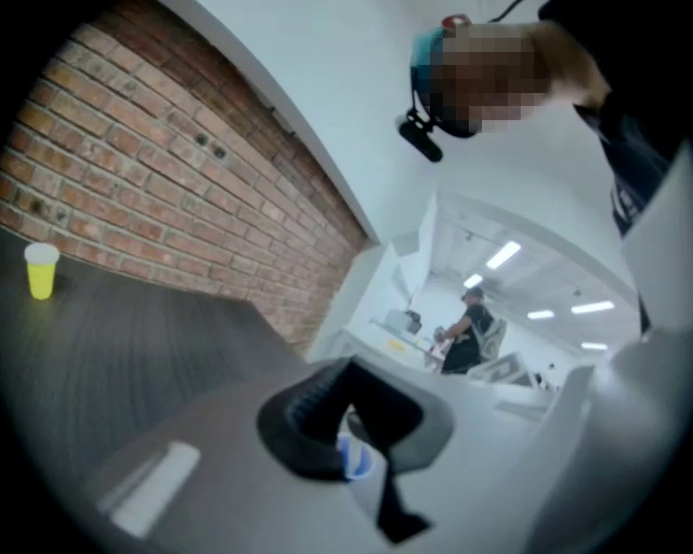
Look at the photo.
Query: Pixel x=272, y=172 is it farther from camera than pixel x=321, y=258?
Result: No.
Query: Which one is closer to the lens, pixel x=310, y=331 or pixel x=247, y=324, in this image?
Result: pixel x=247, y=324
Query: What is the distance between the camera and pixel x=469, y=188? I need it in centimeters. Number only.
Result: 110.6
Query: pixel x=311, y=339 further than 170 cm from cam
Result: No.
